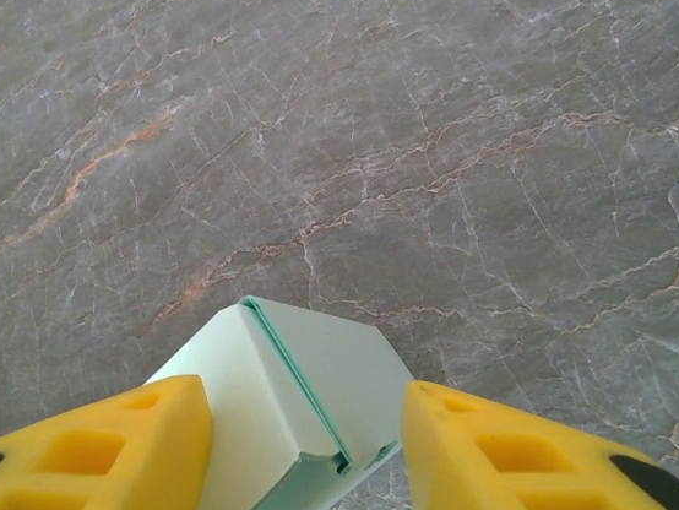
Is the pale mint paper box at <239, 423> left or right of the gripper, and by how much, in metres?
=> Around 0.013 m left.
